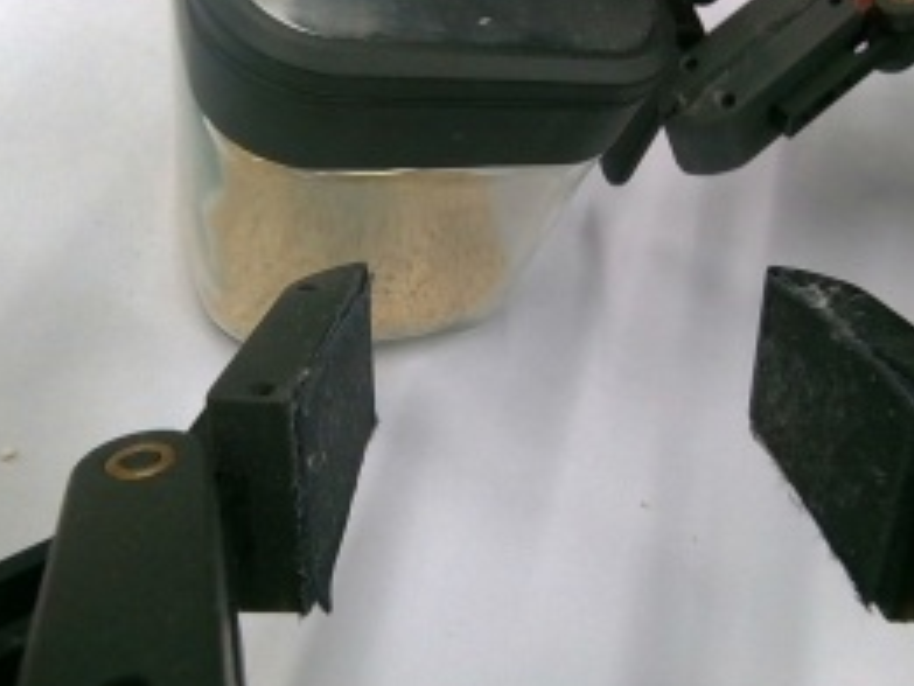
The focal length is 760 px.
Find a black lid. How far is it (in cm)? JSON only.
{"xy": [425, 26], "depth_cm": 10.8}
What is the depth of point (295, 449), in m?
0.072
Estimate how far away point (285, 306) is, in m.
0.091
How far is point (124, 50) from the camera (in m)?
0.195
